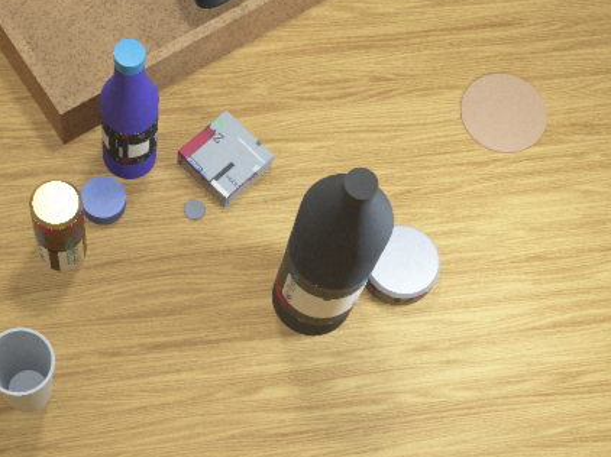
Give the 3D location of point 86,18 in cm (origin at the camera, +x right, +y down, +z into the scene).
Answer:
(-25.4, -24.4, 147.1)

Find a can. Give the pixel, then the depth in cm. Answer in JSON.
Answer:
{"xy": [58, 224], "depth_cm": 123.7}

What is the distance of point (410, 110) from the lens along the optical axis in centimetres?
148.4

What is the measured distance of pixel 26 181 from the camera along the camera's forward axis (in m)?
1.39

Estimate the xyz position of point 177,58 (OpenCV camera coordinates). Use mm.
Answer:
(-141, -188, 1405)

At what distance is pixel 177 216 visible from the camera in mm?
1399

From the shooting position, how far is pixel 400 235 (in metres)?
1.39

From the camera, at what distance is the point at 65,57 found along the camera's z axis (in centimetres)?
144.9

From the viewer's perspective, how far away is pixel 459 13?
1.54 m

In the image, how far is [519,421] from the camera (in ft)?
4.47

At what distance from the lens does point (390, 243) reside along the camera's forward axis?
1.38 m

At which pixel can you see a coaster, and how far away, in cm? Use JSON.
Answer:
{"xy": [503, 113], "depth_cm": 149.3}
